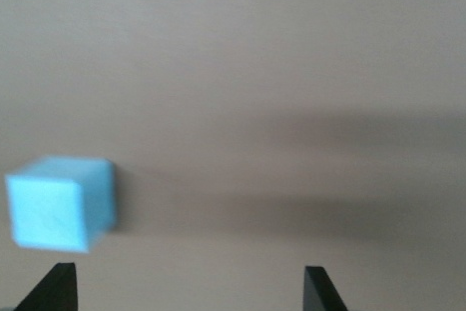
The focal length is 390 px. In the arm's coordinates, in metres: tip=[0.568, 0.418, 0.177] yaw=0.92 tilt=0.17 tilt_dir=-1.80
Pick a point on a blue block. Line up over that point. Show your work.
Blue block: pixel (60, 195)
Going straight down, the gripper lands at: (235, 163)
Offset right in the picture ≈ -0.130 m
Offset up in the picture ≈ -0.012 m
Picture right, in the arm's axes = (cos(yaw), sin(yaw)) = (cos(0.92), sin(0.92)) = (0.606, 0.796)
Picture up, in the arm's axes = (-sin(yaw), cos(yaw)) = (-0.796, 0.606)
Move = offset right × picture right + offset up × picture up = -0.130 × (0.606, 0.796) + (-0.012) × (-0.796, 0.606) = (-0.069, -0.111) m
Target = tip + move = (0.568, 0.418) + (-0.069, -0.111) = (0.499, 0.307) m
Length of the move = √((-0.069)² + (-0.111)²) = 0.131 m
Lined up before moving (within 0.02 m)? 0.131 ≥ 0.02, so no
